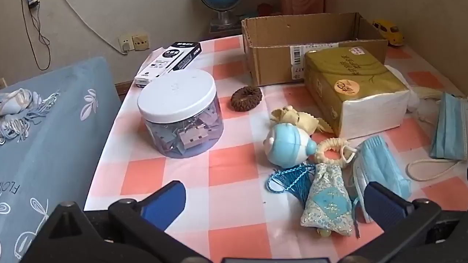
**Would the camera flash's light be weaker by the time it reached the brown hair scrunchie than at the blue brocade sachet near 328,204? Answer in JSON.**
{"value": "yes"}

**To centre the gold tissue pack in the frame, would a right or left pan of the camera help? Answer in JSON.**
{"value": "right"}

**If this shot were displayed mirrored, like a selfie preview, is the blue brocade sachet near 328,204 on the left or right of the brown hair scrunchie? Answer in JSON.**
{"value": "left"}

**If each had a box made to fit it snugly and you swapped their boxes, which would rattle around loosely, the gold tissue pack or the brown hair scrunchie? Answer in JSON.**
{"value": "the brown hair scrunchie"}

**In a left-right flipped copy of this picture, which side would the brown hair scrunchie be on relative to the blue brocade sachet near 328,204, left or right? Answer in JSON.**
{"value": "right"}

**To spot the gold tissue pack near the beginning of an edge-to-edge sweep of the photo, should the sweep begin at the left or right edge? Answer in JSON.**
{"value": "right"}

